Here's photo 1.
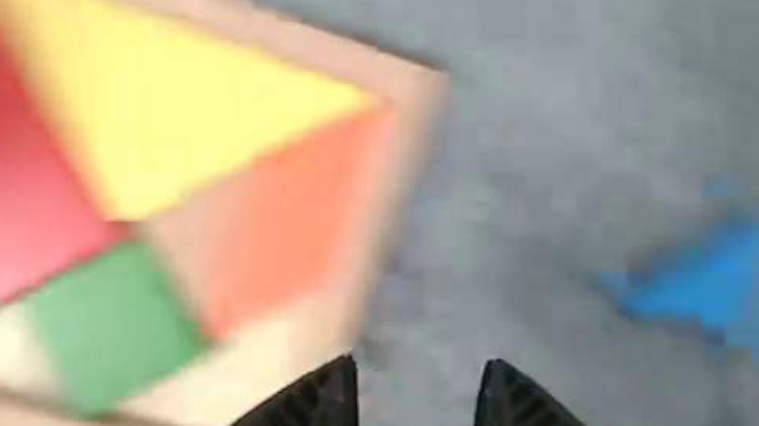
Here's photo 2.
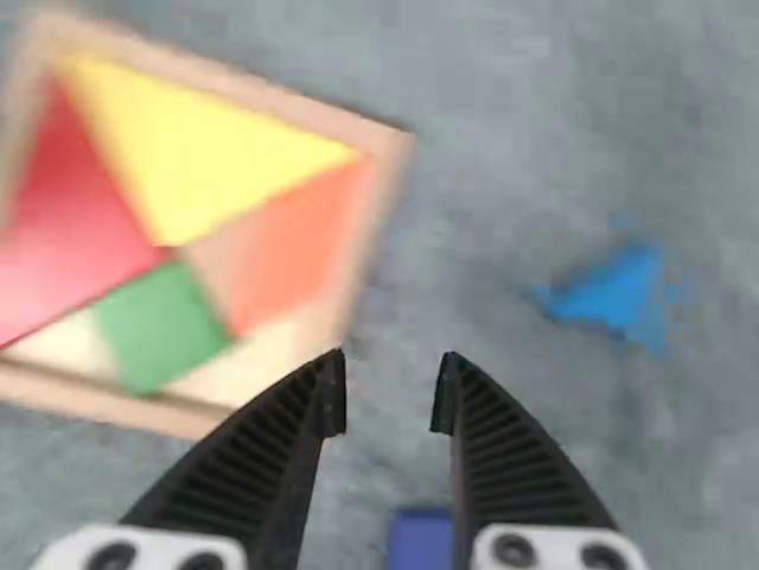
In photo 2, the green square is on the left.
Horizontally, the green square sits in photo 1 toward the left.
